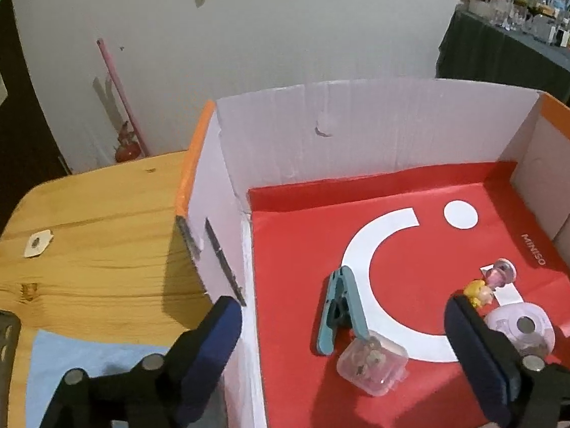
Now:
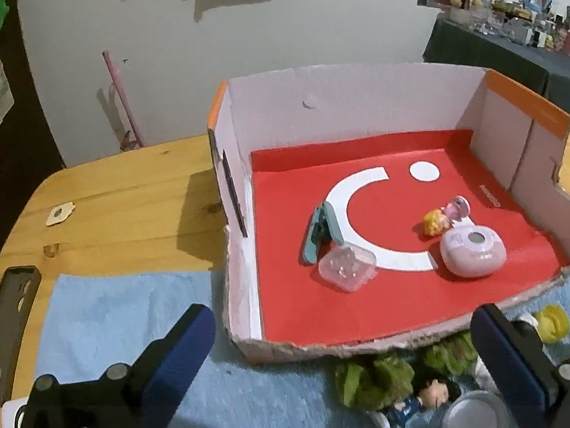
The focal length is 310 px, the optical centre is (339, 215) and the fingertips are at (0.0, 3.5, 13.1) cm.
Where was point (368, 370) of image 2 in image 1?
out of view
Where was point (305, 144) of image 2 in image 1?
[317, 179]
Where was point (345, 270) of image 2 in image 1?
[370, 368]
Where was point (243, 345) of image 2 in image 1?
out of view
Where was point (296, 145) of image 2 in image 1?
[306, 180]
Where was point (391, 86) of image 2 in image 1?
[428, 110]
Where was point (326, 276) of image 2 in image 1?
[346, 376]
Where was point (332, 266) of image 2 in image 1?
[353, 362]
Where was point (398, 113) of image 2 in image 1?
[432, 141]
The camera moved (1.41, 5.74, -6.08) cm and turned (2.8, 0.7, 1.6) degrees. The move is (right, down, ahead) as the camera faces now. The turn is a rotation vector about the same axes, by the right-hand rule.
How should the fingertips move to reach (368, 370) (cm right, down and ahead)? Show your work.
Match in image 1: out of view, so can't triangulate
Depth ≈ 15.6 cm
Right of the camera ≈ 1.6 cm
Down from the camera ≈ 8.5 cm
From the fingertips = (right, down, depth) - fingertips = (1.6, 8.5, 15.6) - (0.0, 3.5, 13.1) = (1.6, 5.0, 2.5) cm
Between the fingers? no
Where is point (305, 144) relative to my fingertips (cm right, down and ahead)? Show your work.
Match in image 1: (317, 179)
Lens distortion: small
Without the rotation = (317, 179) rotated by (-2.8, -0.7, -1.6) degrees = (313, 195)
Parallax in y = 195 - 144 = 51 px
Pixels from centre = 195 - 215 = -20 px
Depth = (focal length * move down - pixels from centre * move ahead) / parallax = (310 * 5.74 - (-20) * (-6.08)) / 51 = (1779.4 - 121.6) / 51 = 1657.8 / 51 = 32.5 cm
Right of the camera ≈ -3.7 cm
Down from the camera ≈ -7.6 cm
From the fingertips = (right, down, depth) - fingertips = (-3.7, -7.6, 32.5) - (0.0, 3.5, 13.1) = (-3.7, -11.1, 19.4) cm
Between the fingers? no
